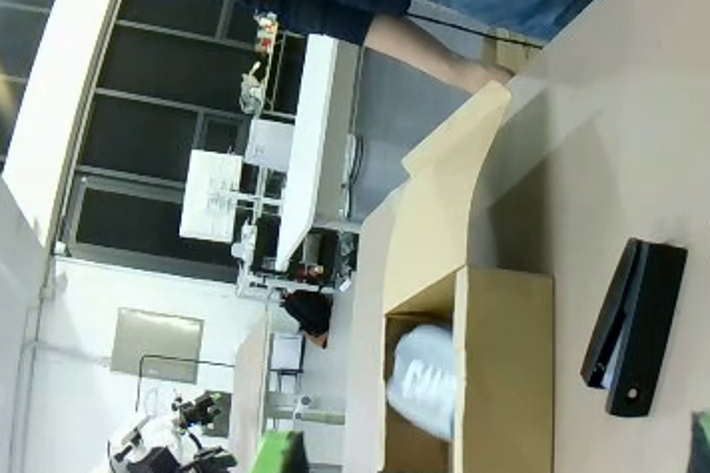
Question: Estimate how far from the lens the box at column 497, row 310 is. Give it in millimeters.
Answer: 604 mm

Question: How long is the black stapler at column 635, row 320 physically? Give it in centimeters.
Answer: 11.8 cm

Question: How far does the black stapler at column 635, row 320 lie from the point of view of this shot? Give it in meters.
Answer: 0.466 m

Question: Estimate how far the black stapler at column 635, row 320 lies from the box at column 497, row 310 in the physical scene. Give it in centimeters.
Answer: 16.2 cm

